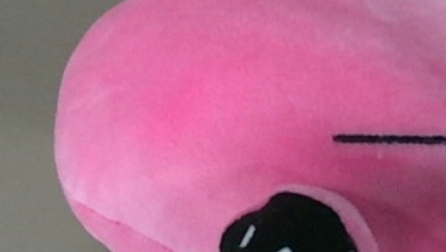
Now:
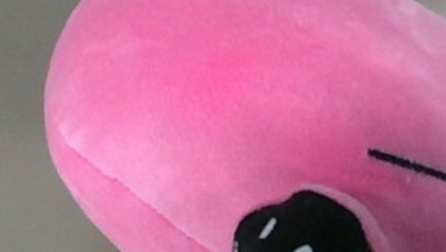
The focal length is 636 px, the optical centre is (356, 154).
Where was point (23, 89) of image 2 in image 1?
[25, 88]
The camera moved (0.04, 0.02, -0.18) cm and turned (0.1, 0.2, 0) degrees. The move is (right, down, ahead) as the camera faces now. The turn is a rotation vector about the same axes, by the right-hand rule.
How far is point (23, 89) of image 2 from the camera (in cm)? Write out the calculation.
Same point in image 1: (25, 88)
Lens distortion: small
Without the rotation = (25, 88) rotated by (-0.1, -0.2, 0) degrees = (22, 89)
Parallax in x = 22 − 23 = -1 px, too small to triangulate
Estimated depth ≈ 52.7 cm
